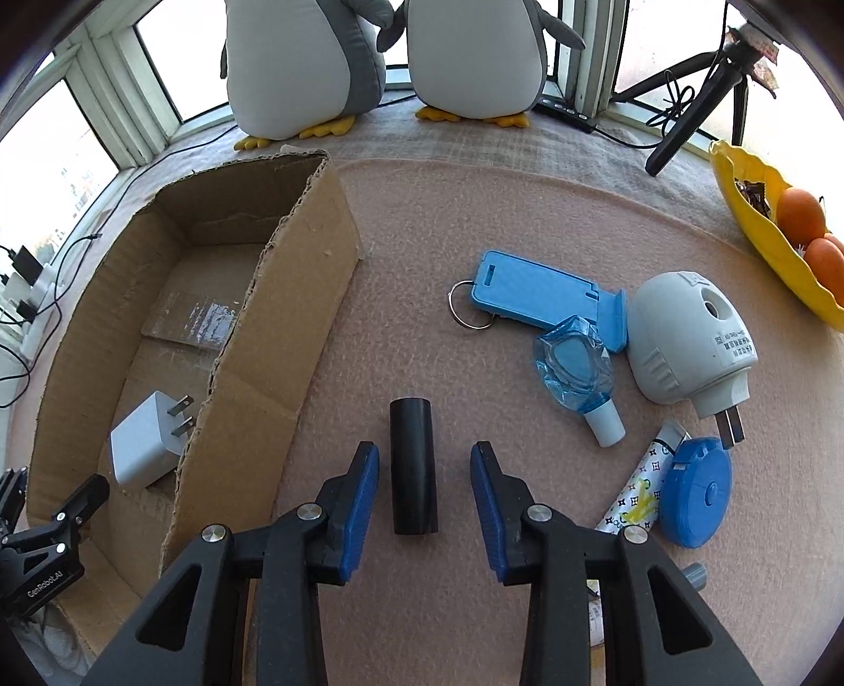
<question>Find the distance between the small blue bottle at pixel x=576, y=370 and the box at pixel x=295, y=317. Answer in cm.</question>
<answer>11.0cm</answer>
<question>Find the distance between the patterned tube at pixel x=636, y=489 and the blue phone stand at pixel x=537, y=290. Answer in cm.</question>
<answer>10.0cm</answer>
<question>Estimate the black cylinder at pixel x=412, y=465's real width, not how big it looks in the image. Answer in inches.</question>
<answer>0.6in</answer>
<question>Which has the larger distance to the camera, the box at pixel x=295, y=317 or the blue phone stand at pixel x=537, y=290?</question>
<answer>The blue phone stand</answer>
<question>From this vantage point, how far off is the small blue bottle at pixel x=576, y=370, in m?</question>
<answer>0.120m</answer>
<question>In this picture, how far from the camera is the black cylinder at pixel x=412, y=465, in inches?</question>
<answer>4.4in</answer>
